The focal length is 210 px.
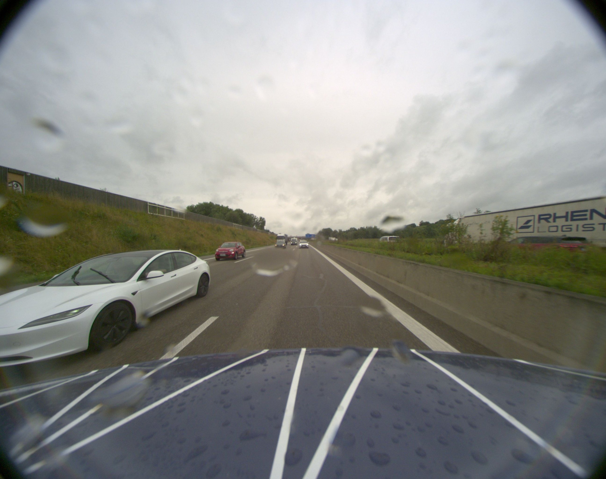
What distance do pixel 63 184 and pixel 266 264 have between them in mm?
24715

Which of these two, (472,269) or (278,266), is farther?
(278,266)

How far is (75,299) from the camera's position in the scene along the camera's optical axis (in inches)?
135

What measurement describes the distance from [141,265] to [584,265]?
8.37m

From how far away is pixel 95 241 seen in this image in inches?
712

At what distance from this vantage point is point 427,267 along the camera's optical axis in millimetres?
4946

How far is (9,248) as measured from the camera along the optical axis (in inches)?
504

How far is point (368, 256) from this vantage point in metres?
8.72

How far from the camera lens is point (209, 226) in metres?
50.2

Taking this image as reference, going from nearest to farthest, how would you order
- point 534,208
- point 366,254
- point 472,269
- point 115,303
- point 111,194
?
point 115,303, point 472,269, point 366,254, point 534,208, point 111,194

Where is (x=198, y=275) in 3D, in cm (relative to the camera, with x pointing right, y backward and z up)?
(-292, -586, -94)

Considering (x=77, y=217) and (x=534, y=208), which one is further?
(x=77, y=217)

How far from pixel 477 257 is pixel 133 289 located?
7.69 m

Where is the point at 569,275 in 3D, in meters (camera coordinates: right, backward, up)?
(4.56, -3.66, -0.58)

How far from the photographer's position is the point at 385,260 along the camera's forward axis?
23.3 feet

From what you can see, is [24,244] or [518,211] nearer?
[24,244]

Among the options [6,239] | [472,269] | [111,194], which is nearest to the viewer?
[472,269]

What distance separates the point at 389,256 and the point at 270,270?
6715 millimetres

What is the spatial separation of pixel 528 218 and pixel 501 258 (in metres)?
16.8

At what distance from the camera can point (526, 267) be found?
169 inches

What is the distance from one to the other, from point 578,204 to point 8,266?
32976 mm

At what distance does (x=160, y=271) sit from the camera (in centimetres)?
438

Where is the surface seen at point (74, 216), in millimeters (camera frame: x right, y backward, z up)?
(-21708, -20082, 2371)
